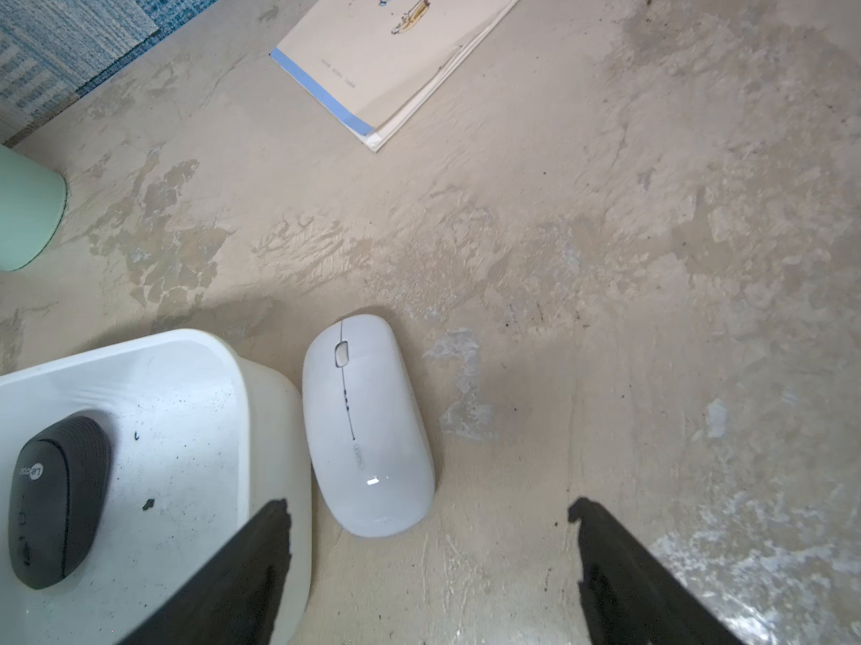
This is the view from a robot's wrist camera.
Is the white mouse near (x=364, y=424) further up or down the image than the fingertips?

up

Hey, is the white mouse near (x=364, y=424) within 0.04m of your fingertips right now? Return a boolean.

false

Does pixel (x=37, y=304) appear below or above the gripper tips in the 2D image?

above

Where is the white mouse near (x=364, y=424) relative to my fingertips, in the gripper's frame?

left by 3.4cm, then down by 3.5cm, then forward by 7.6cm

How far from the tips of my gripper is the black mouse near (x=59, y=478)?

28.0cm

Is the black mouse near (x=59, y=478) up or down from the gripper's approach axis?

down

